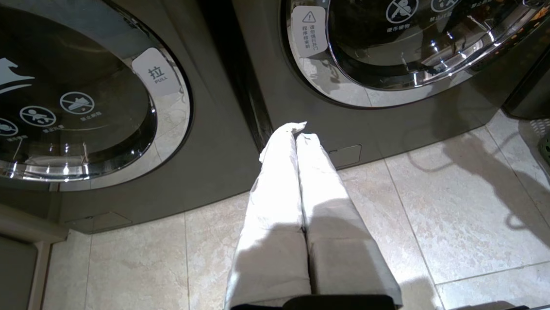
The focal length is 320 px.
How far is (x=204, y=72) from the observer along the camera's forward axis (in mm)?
596

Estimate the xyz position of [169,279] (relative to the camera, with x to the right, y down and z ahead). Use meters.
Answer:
(-0.336, 0.392, 0.984)

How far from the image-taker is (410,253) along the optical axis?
883 mm

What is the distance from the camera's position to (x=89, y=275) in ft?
3.42

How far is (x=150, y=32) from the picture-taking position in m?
0.49

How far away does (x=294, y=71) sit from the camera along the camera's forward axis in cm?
61.3

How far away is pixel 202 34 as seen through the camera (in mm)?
529

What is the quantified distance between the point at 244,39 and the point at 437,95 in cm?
50.8

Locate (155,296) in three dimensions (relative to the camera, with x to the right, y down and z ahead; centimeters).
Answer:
(-37.4, 44.2, 96.8)

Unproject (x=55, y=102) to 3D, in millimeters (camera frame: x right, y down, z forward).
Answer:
(-396, -95, 553)

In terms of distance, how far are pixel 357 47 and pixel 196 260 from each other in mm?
781

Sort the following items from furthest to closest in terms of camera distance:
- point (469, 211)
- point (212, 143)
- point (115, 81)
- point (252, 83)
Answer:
point (469, 211)
point (212, 143)
point (252, 83)
point (115, 81)

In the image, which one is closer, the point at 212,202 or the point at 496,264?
the point at 496,264

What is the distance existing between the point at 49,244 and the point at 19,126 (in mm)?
731

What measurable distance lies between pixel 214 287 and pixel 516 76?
100.1cm

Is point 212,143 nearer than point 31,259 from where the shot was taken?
Yes

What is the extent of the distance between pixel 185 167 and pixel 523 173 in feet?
3.18

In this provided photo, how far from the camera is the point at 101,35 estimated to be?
46.9 centimetres

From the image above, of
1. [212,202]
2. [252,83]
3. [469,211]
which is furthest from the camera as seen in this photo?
[212,202]

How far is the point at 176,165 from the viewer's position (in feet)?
2.70

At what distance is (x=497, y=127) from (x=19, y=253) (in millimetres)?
1595

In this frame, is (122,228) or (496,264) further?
(122,228)

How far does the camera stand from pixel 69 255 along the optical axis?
109.1 cm
